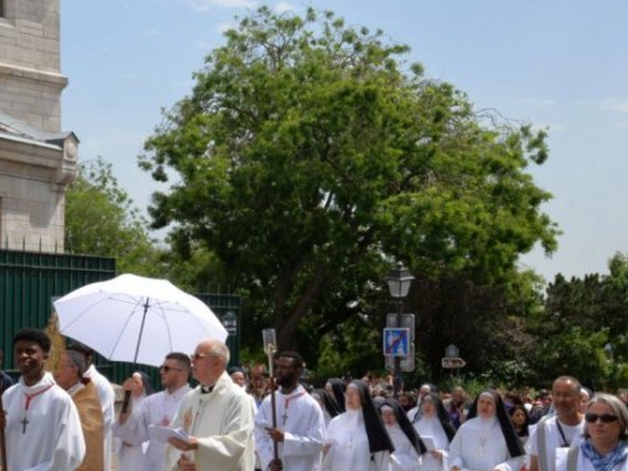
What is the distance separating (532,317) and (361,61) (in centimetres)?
1133

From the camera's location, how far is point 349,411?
10526 millimetres

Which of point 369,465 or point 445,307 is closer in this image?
point 369,465

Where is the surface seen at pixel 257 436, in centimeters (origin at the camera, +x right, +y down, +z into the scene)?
(-49, 175, 981)

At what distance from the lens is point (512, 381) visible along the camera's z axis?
40838mm

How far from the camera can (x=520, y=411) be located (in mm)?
17871

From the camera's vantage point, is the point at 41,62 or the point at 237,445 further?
the point at 41,62

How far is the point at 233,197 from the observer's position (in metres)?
33.4

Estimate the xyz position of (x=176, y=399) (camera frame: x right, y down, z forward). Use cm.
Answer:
(-117, 140, 959)

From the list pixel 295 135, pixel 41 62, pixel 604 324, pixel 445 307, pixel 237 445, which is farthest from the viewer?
pixel 604 324

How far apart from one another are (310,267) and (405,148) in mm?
4559

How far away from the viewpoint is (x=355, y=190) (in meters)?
33.0

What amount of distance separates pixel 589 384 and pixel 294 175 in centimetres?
1790

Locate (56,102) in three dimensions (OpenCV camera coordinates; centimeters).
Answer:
(-610, -317, 2663)

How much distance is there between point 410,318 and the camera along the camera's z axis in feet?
74.3

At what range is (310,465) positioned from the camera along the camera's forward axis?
929cm

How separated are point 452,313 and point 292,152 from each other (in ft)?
33.6

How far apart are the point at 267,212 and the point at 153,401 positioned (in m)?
23.4

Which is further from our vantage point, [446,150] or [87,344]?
[446,150]

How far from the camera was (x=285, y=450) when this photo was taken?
30.1 ft

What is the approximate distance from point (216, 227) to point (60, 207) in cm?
1278

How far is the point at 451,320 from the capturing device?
131ft

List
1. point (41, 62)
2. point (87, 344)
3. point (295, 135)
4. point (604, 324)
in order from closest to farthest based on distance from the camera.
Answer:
point (87, 344), point (41, 62), point (295, 135), point (604, 324)
